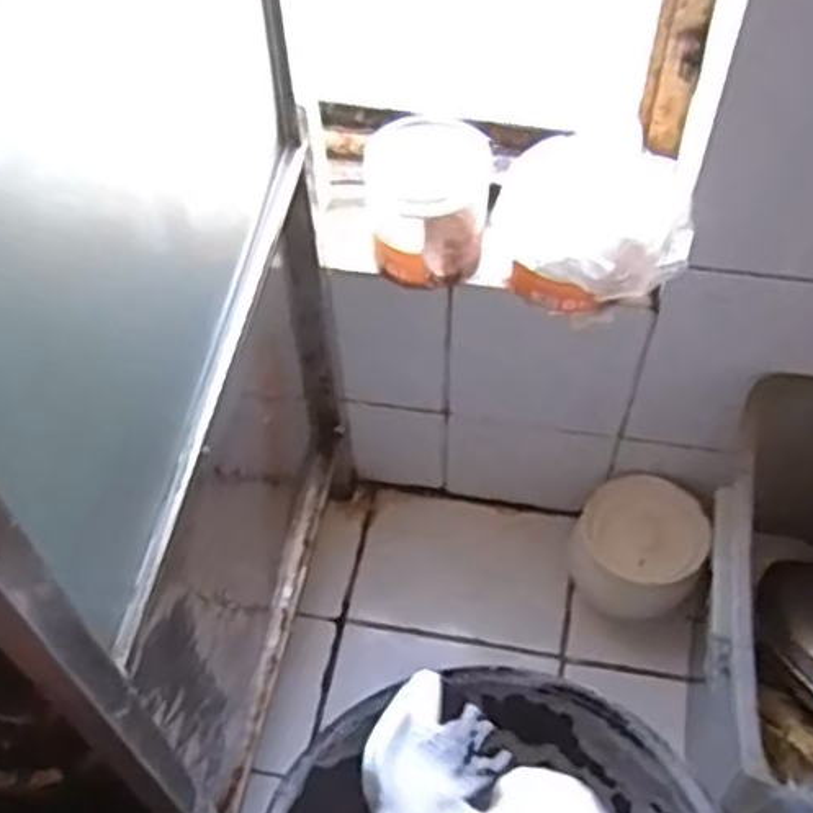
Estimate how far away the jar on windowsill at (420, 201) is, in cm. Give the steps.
Edges: (428, 118), (428, 286)
True size: about 11.7 cm
Size in pixels = 286 - 118 = 168 px
Focal length: about 970 px
Distance = focal length * true size / size in pixels = 970 * 11.7 / 168 = 67.6 cm
